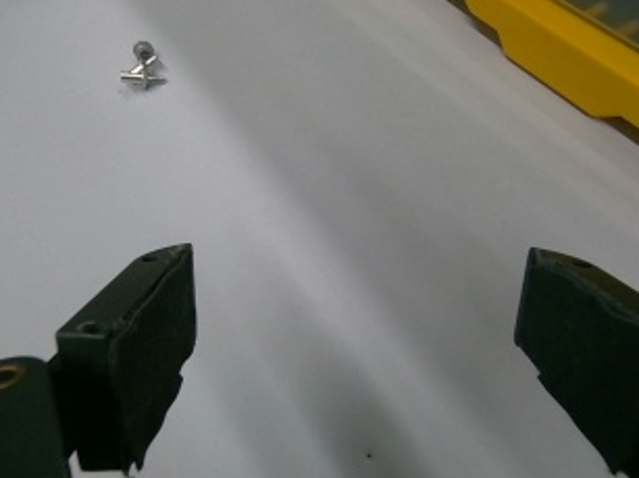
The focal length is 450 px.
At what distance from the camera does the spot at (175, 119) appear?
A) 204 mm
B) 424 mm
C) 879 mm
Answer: A) 204 mm
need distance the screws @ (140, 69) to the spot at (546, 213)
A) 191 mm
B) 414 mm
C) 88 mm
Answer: A) 191 mm
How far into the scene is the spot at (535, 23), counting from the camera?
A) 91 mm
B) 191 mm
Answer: B) 191 mm
